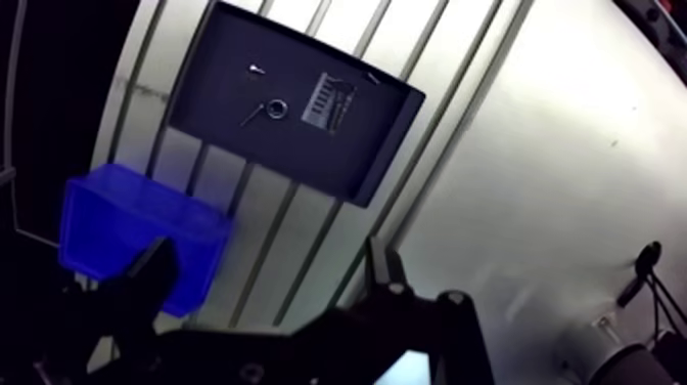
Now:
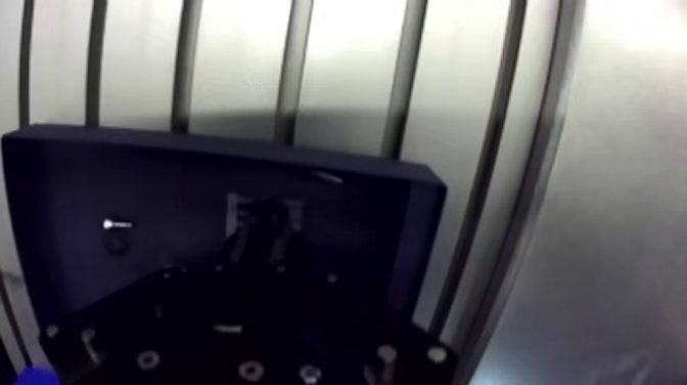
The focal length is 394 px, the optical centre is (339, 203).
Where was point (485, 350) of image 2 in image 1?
[423, 207]
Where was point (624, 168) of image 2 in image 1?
[519, 126]
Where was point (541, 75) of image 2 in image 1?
[482, 67]
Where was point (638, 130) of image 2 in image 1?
[531, 110]
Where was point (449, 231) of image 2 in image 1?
[418, 127]
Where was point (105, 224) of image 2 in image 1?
[251, 67]
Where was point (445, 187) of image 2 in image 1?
[424, 95]
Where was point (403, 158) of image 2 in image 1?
[406, 83]
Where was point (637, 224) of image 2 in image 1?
[524, 163]
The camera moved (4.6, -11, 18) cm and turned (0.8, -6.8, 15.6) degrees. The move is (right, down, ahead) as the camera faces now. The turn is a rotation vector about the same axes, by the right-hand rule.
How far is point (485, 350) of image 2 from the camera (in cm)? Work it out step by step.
Same point in image 1: (423, 207)
Lens distortion: too large to triangulate
Depth ≈ 21.6 cm
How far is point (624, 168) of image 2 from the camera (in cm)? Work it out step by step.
Same point in image 1: (519, 126)
Lens distortion: too large to triangulate
Depth ≈ 17.7 cm
